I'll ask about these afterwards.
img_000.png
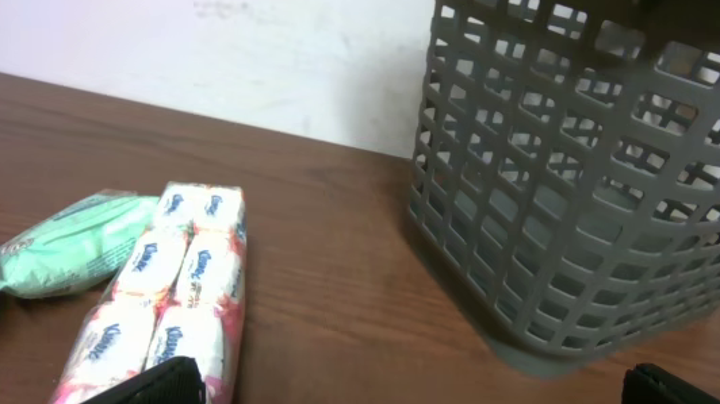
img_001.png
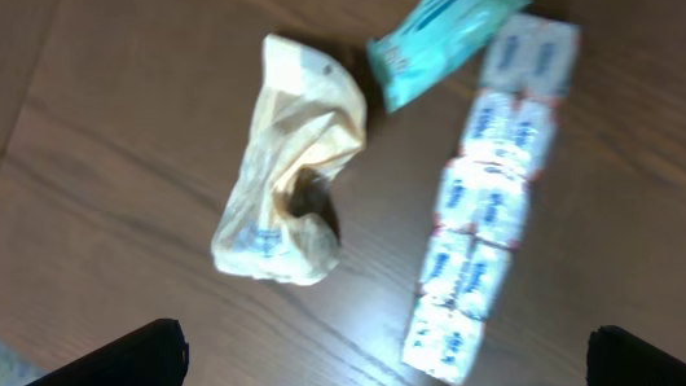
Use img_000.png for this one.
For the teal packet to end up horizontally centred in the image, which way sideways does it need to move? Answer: right
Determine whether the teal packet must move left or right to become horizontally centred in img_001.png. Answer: left
